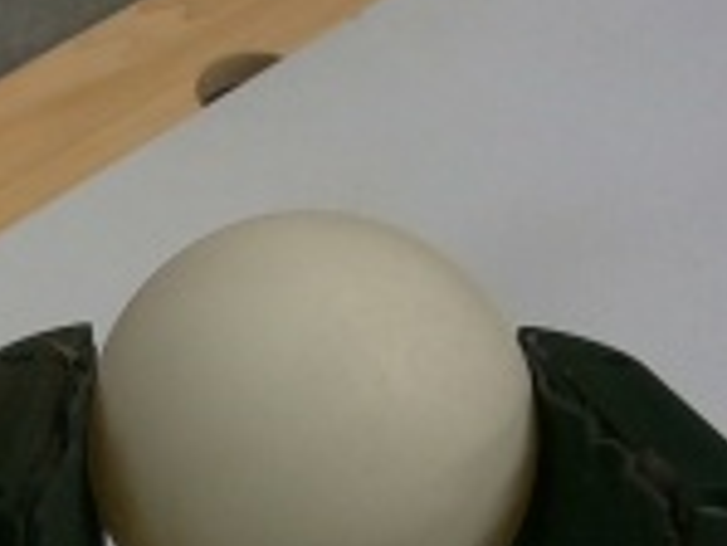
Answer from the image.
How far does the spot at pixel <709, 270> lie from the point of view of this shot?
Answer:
15.7in.
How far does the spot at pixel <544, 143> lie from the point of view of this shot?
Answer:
17.2in.
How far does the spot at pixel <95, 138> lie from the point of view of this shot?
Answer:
17.8in.
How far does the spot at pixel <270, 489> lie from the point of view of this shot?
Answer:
3.3in.
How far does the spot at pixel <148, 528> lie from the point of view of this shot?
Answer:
3.4in.
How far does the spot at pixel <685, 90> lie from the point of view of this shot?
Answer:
18.2in.
